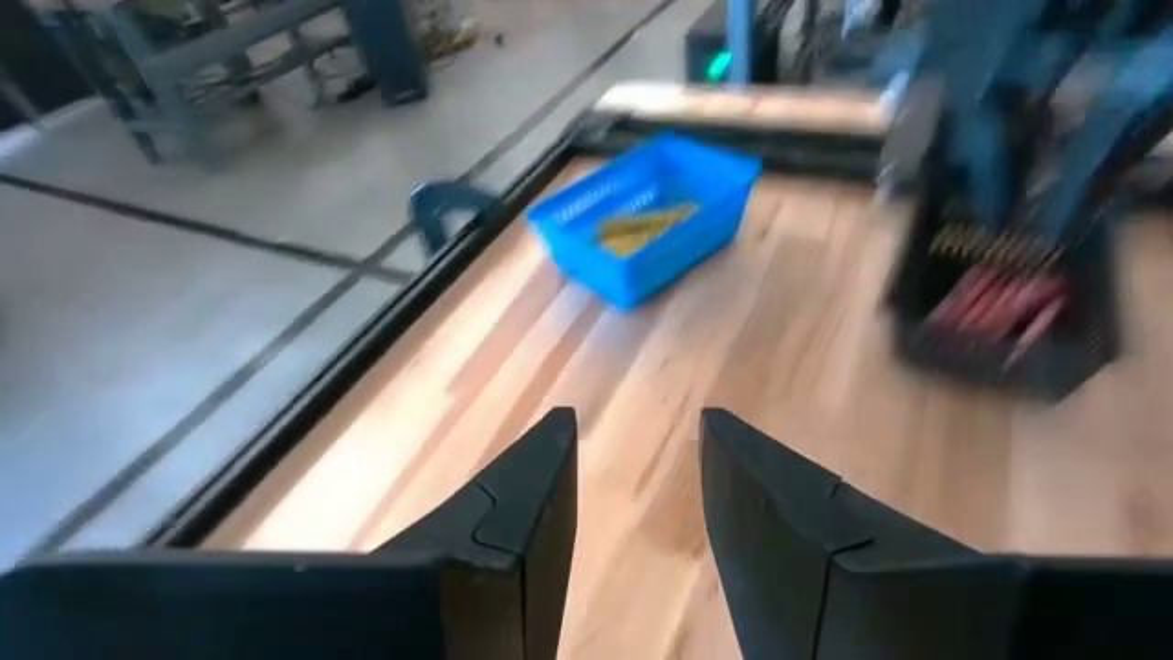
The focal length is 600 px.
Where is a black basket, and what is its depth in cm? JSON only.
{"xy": [1069, 354], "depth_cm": 29.6}
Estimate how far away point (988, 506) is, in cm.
29.8
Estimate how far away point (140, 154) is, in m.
3.390
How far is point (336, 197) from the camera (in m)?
2.623
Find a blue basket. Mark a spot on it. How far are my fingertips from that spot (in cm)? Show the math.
Where the fingertips would meet: at (645, 438), depth ≈ 11.0 cm
Blue basket: at (673, 171), depth ≈ 52.4 cm
Forward = object depth − fingertip depth = 52.4 − 11.0 = 41.4 cm
Right of the fingertips ≈ 6.3 cm
Down from the fingertips ≈ -16.3 cm
Straight-line distance = √(forward² + right² + down²) = √(41.4² + 6.3² + (-16.3)²) = 44.9 cm
